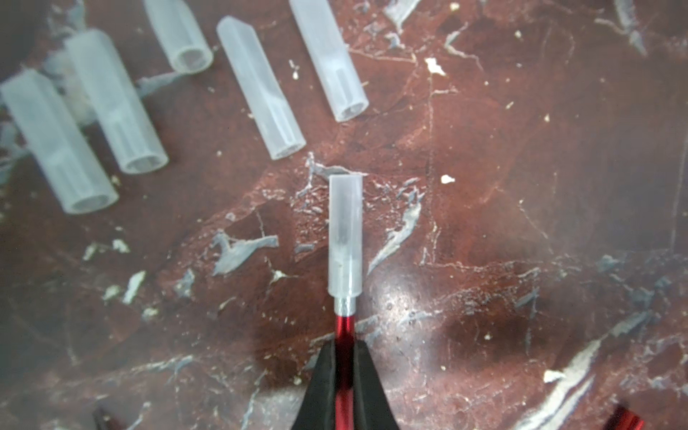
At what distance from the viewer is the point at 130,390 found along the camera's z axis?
3.55 inches

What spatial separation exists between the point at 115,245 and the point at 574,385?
20.4cm

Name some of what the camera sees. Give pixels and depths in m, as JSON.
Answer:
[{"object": "carving knife", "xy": [344, 331], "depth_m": 0.088}]

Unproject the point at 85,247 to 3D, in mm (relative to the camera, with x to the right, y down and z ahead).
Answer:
(-90, 11, 84)

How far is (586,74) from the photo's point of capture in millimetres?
99

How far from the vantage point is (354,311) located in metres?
0.088

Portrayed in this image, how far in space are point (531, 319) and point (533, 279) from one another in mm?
17

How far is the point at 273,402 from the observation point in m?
0.097

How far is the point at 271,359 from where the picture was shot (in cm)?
9.5

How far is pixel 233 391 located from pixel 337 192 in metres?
0.084

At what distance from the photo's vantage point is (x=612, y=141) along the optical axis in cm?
10.4

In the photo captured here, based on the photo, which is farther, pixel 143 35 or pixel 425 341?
pixel 425 341

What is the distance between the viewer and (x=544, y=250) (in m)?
0.105

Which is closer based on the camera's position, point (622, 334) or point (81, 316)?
point (81, 316)

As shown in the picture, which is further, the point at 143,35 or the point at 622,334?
the point at 622,334

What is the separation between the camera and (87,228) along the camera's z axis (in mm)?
83

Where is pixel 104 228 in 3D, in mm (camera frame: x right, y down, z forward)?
(-84, 5, 84)

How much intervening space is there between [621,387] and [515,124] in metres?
0.133
